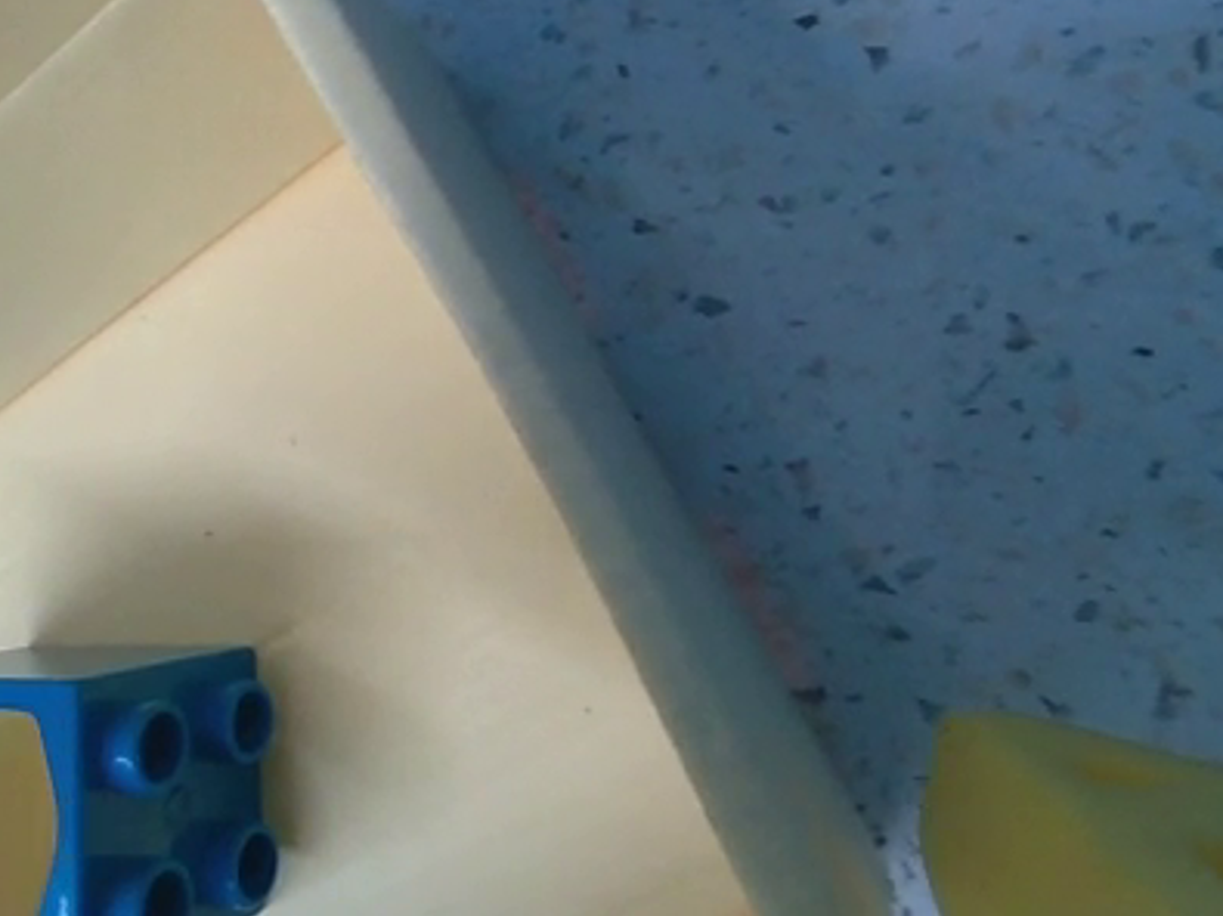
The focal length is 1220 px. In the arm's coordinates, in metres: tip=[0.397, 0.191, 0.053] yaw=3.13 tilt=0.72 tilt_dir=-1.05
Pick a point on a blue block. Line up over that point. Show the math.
Blue block: pixel (156, 734)
Spot straight below the gripper: (640, 693)
Gap right in the picture ≈ -0.047 m
Gap up in the picture ≈ -0.005 m
Picture right, in the arm's axes = (cos(yaw), sin(yaw)) = (cos(3.13), sin(3.13)) = (-1.000, 0.012)
Picture up, in the arm's axes = (-sin(yaw), cos(yaw)) = (-0.012, -1.000)
Move = gap right * picture right + gap up * picture up = -0.047 * (-1.000, 0.012) + (-0.005) * (-0.012, -1.000) = (0.047, 0.004) m
Goal = tip + move = (0.397, 0.191) + (0.047, 0.004) = (0.444, 0.195) m
Length of the move = sqrt(0.047^2 + 0.004^2) = 0.047 m
Lined up before the move (within 0.02 m)? 0.047 >= 0.02, so no
